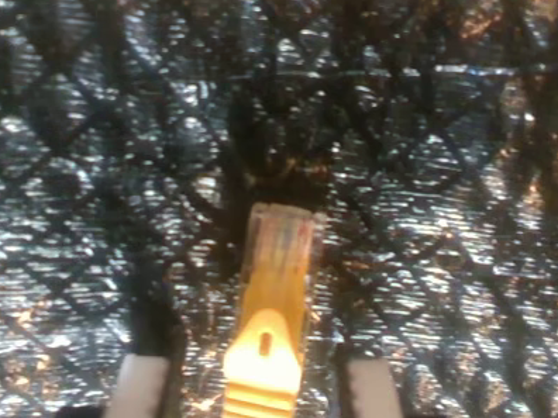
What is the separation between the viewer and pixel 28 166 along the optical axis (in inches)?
4.79

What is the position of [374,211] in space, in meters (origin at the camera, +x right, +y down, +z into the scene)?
(0.015, 0.000, 0.135)

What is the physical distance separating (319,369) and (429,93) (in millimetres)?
52

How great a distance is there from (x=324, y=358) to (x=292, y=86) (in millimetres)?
50

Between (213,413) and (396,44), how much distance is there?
0.070 m

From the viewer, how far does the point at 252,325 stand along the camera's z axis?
12.7 centimetres

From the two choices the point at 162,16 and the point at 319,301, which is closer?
the point at 162,16

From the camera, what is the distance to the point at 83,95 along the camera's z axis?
0.387 ft

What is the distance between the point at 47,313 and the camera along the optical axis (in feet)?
0.439

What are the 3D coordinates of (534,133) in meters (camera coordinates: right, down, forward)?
(0.039, -0.012, 0.132)

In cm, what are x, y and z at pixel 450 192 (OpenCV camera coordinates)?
(2.7, -0.3, 13.5)

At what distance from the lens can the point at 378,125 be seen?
127mm

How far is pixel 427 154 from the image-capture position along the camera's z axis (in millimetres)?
131

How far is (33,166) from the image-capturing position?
0.400 ft

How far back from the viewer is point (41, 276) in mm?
131

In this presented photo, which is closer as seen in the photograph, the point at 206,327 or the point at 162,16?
the point at 162,16

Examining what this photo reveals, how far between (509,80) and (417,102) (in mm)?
14

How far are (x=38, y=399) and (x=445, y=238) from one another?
7.1 cm

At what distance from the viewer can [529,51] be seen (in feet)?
0.410

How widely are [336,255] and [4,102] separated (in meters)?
0.056
